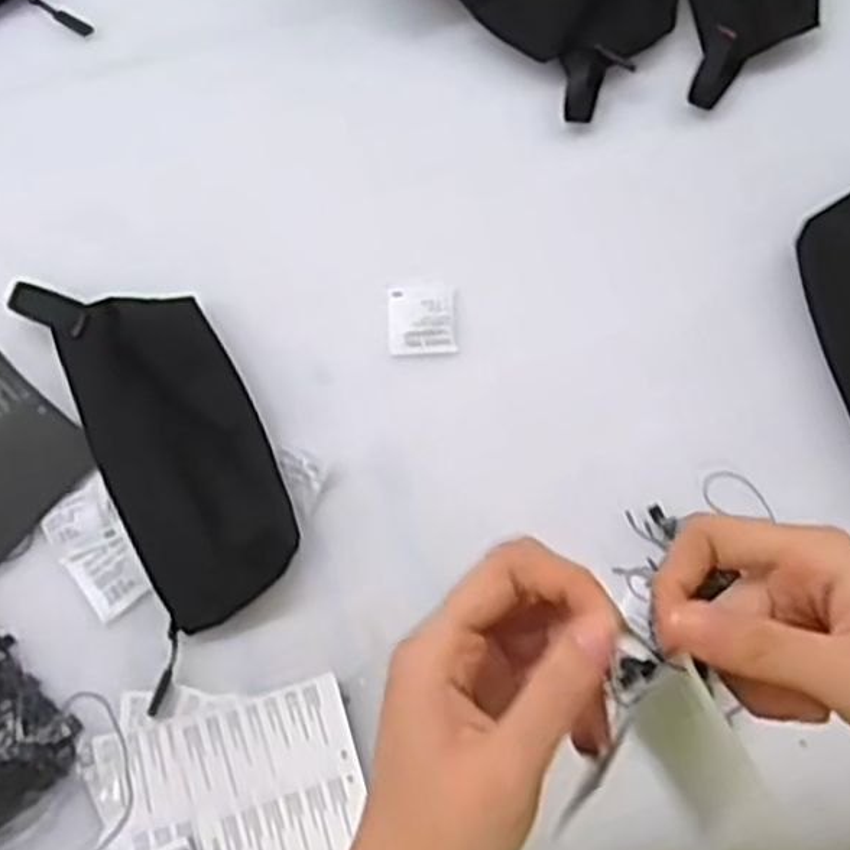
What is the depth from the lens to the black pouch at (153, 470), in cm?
55.3
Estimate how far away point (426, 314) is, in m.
0.583
